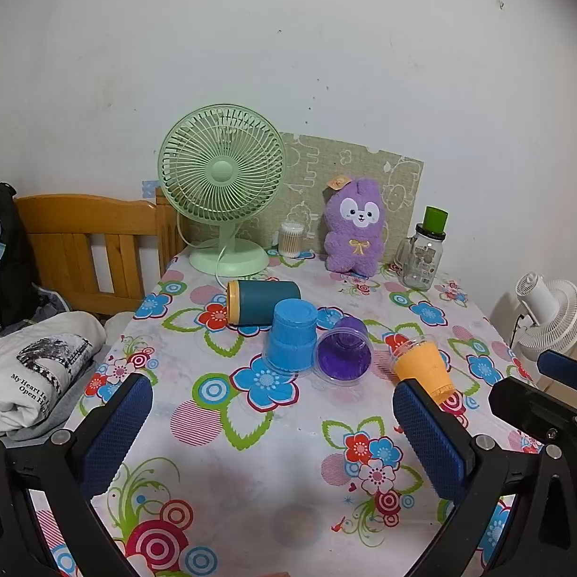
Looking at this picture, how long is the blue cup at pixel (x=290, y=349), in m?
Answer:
Probably 0.093 metres.
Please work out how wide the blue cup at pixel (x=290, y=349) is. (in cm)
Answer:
Roughly 5.8 centimetres.
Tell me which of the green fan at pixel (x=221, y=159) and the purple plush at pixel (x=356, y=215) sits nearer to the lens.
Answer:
Going with the green fan.
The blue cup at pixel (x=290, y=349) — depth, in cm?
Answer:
34.4 centimetres or so.
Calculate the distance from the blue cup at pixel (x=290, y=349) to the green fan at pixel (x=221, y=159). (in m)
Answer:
Looks like 0.307 metres.
